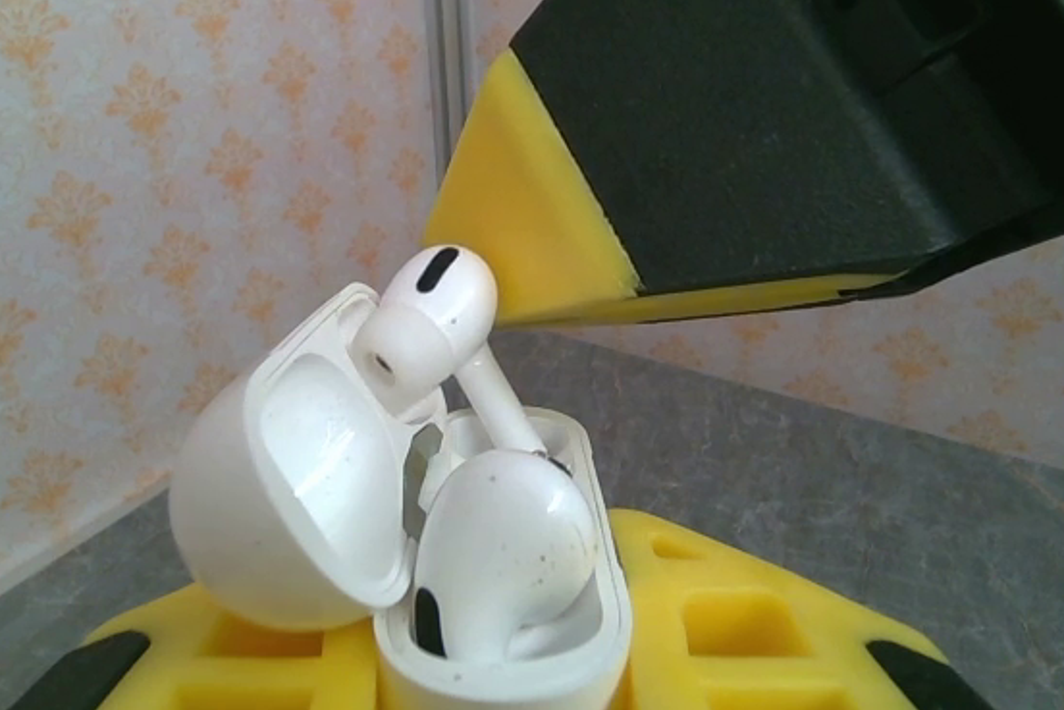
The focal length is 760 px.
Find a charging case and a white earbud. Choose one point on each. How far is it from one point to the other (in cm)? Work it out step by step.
Charging case: at (286, 492), depth ≈ 6.4 cm
White earbud: at (509, 539), depth ≈ 7.0 cm
Difference across the image ≈ 2.0 cm
Depth difference = 7.0 - 6.4 = 0.6 cm
Straight-line distance = √(difference across the image² + depth difference²) = √(2.0² + 0.6²) = 2.1 cm
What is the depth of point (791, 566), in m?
0.493
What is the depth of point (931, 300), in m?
0.640
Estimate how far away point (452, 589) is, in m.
0.069
